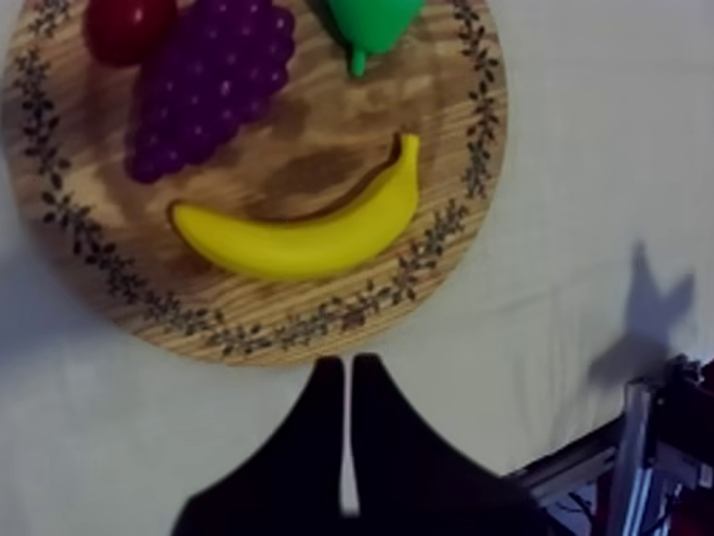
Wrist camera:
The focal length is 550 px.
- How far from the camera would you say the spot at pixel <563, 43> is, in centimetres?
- 40.8 cm
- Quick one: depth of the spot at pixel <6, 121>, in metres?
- 0.260 m
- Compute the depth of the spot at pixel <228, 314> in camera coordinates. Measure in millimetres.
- 330 mm
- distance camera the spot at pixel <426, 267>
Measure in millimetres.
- 377 mm
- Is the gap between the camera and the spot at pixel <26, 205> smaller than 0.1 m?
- No
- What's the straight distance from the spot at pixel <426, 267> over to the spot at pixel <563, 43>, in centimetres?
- 22.6 cm
